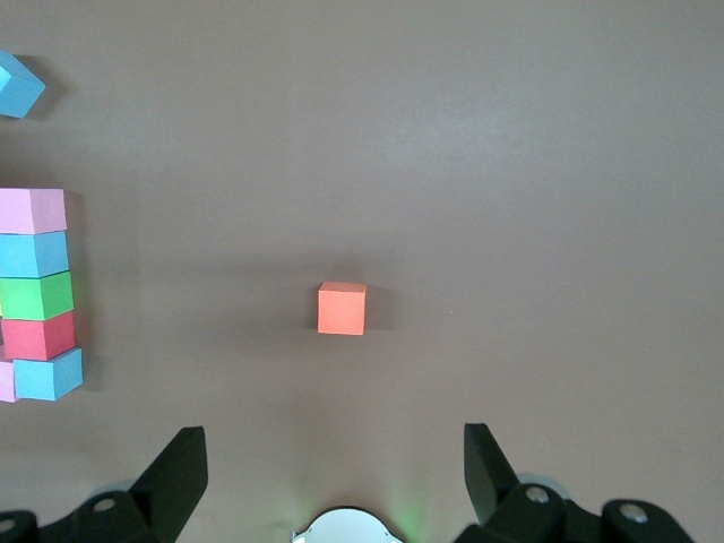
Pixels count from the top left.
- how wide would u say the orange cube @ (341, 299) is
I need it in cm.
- 6.1 cm
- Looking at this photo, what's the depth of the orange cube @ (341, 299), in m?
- 0.589 m
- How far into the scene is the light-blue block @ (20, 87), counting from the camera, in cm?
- 57.7 cm
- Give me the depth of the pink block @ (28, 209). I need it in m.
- 0.581 m
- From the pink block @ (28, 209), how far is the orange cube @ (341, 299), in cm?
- 43.5 cm
